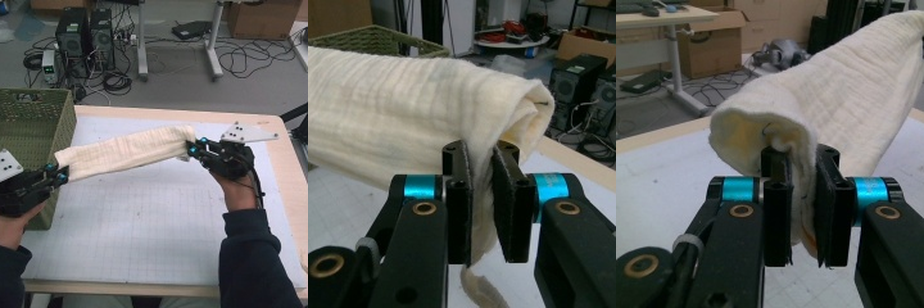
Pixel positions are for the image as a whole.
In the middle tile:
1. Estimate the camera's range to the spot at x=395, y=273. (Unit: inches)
It's roughly 1.9 inches from the lens.
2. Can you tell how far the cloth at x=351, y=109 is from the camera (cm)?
About 15.9 centimeters.
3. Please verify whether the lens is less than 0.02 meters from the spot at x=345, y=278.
No
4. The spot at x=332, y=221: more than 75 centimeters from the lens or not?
No
